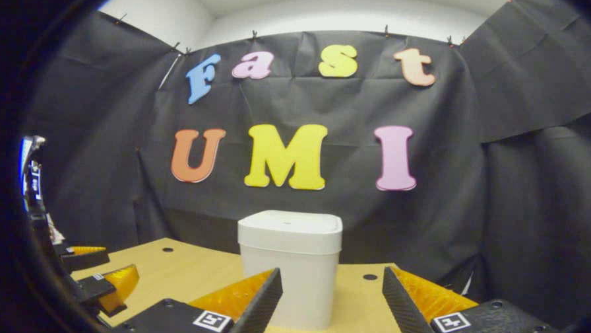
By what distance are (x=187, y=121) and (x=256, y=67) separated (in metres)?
0.495

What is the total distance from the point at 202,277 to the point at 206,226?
0.360 m

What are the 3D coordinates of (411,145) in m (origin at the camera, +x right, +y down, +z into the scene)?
(0.483, -0.110, 0.781)

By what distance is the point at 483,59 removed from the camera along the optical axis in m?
0.560

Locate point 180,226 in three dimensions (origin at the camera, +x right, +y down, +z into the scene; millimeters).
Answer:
(-623, 333, 944)

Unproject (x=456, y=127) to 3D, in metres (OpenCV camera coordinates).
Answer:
(0.717, -0.218, 0.737)

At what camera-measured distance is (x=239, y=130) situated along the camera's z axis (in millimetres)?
983

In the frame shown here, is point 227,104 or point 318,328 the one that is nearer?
point 318,328

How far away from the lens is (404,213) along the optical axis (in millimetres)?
768

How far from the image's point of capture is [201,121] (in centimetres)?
102.2

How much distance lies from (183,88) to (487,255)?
1888 mm

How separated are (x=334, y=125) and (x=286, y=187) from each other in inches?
14.70

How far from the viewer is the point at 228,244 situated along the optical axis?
35.07 inches

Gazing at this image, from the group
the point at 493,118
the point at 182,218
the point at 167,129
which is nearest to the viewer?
the point at 493,118

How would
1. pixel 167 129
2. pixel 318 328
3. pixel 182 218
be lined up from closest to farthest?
pixel 318 328 < pixel 182 218 < pixel 167 129

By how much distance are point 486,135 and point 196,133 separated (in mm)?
1407

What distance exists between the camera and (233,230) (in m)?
0.897

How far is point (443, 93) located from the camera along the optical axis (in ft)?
2.478

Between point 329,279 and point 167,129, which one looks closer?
point 329,279

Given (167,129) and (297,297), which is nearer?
(297,297)

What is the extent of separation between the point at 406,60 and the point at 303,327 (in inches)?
50.54

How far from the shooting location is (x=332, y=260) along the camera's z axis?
348 mm

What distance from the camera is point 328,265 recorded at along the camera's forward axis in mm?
344
